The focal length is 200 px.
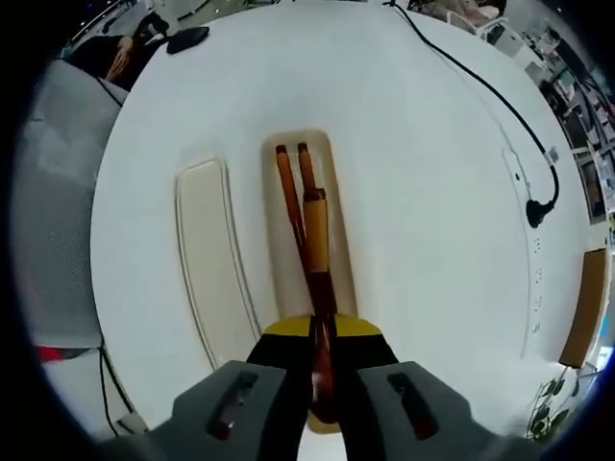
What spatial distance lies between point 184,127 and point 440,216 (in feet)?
0.89

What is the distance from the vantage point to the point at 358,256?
0.476 feet

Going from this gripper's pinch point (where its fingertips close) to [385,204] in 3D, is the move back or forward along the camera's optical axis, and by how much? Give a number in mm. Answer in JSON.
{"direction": "forward", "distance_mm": 25}

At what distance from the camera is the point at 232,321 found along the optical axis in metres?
0.13

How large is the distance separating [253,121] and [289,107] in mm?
37

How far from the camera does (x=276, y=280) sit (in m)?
0.14

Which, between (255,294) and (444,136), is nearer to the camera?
(255,294)

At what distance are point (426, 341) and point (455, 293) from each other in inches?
1.90

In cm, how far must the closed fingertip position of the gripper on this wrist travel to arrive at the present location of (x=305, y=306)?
2.3

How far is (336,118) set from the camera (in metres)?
0.17

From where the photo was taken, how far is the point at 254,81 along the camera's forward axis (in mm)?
178

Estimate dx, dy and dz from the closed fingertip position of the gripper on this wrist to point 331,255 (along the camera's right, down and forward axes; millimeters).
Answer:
(-2, -33, 17)

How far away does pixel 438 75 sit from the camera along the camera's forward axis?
0.621ft

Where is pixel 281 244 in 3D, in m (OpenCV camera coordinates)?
(-0.027, 0.015, 0.146)

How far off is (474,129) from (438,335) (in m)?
0.23

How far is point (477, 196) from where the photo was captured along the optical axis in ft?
0.51

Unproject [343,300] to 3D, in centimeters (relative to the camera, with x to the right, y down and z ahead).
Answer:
(1.8, 5.5, 13.9)

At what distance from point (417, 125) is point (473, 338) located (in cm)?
22.0

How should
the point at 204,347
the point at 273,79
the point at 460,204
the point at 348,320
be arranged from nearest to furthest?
the point at 348,320 < the point at 204,347 < the point at 460,204 < the point at 273,79

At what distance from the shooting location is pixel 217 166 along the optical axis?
0.16m

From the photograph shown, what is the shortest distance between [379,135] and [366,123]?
0.02 meters

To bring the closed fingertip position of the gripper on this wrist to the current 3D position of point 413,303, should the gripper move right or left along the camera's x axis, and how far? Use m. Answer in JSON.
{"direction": "right", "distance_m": 0.064}

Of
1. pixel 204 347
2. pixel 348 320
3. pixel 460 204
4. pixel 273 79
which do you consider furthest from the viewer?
pixel 273 79

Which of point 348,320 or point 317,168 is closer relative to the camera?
point 348,320

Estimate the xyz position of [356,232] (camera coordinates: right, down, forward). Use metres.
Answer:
(0.029, 0.006, 0.148)

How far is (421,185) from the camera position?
0.512 ft

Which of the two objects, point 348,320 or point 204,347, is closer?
point 348,320
